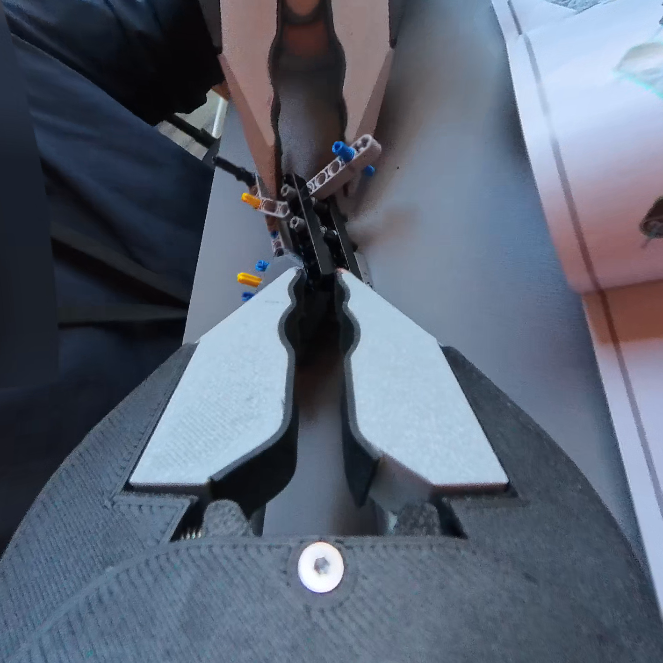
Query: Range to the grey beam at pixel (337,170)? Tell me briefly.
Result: It's 6.3 inches away.
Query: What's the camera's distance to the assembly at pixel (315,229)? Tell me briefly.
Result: It's 6.0 inches away.
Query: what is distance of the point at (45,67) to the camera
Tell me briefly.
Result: Around 11.1 inches.
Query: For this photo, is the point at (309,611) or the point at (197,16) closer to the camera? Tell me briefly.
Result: The point at (309,611) is nearer.
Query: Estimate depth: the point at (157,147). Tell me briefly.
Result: Depth: 13.2 inches.
